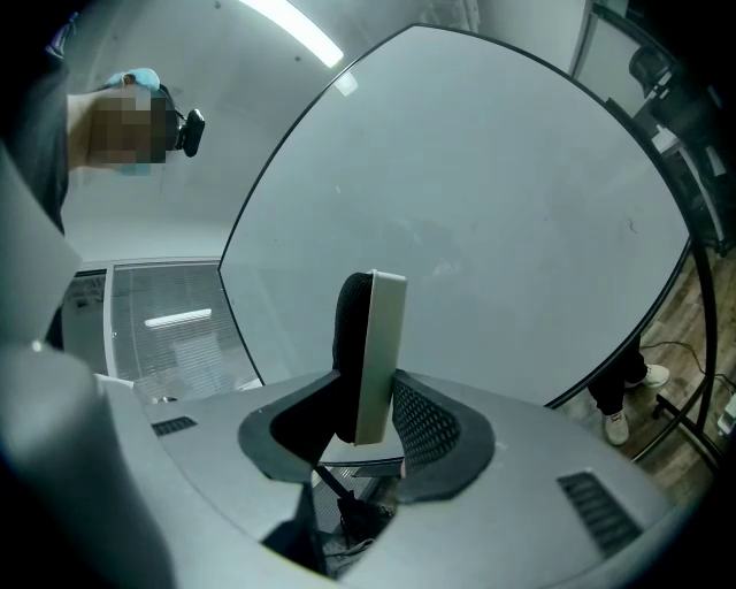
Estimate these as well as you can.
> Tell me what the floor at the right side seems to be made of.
Wood or wood-look planks
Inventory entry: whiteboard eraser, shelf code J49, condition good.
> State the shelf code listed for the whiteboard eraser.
J49
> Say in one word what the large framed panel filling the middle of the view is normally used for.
Writing
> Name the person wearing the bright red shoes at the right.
The shoes are whitish, not red.
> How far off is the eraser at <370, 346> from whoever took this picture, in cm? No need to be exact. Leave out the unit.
9
